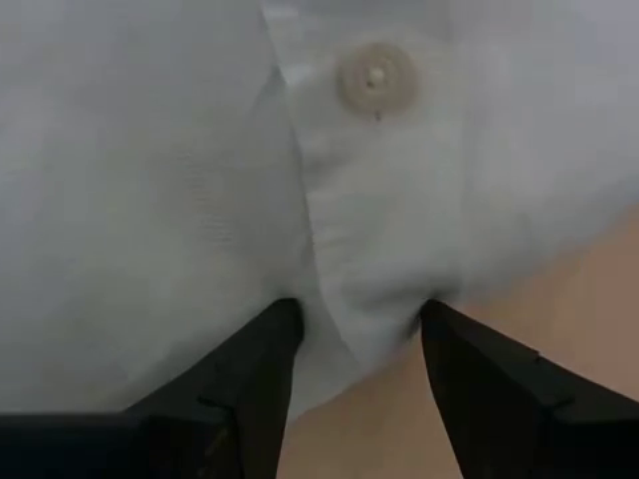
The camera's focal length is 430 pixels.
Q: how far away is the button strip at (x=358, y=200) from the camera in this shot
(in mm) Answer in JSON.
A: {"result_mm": 109}
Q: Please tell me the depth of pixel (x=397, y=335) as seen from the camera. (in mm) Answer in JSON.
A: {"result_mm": 112}
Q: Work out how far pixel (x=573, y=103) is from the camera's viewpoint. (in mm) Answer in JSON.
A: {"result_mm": 114}
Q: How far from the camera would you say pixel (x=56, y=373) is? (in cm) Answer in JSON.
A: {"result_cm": 9.9}
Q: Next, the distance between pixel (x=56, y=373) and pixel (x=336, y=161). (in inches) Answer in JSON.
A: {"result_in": 3.3}
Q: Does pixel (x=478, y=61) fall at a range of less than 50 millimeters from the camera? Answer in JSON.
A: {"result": false}
